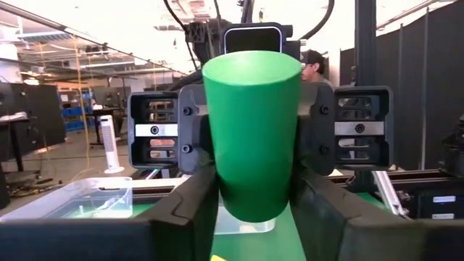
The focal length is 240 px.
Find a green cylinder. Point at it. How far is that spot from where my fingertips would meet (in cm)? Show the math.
Where the fingertips would meet: pixel (255, 173), depth ≈ 11.0 cm
Green cylinder: pixel (251, 78), depth ≈ 6.7 cm
Forward = object depth - fingertip depth = 6.7 - 11.0 = -4.3 cm
Right of the fingertips ≈ -0.5 cm
Down from the fingertips ≈ -3.4 cm
Straight-line distance = √(forward² + right² + down²) = √((-4.3)² + (-0.5)² + (-3.4)²) = 5.5 cm
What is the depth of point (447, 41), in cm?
170.7
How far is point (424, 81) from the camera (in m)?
1.89
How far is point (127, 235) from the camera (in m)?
0.04
